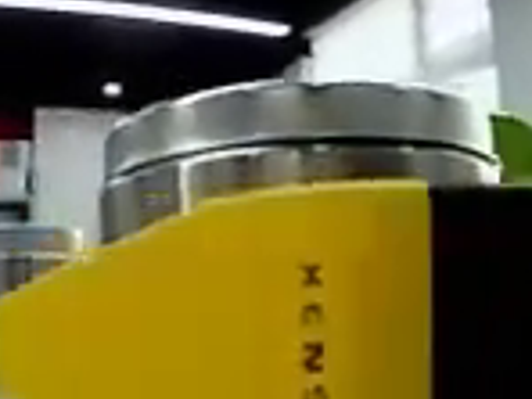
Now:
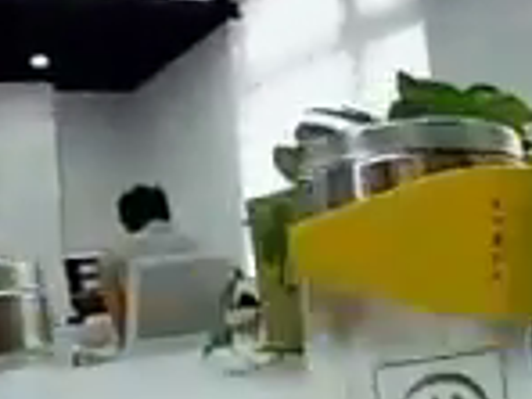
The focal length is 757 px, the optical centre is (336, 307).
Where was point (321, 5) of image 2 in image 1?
[394, 45]
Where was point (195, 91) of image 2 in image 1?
hidden
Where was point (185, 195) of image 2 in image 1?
hidden
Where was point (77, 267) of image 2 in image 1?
hidden
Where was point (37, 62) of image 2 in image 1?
[109, 90]
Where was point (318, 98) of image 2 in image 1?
hidden
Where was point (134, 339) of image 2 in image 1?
hidden
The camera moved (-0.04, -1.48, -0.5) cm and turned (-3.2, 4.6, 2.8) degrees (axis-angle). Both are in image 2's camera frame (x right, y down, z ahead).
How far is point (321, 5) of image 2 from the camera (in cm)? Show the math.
In image 1: (394, 45)
Lens distortion: too large to triangulate
Depth by eye ≈ 371.8 cm
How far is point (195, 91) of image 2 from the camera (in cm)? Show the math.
In image 1: hidden, so can't triangulate
Depth by eye ≈ 487.9 cm
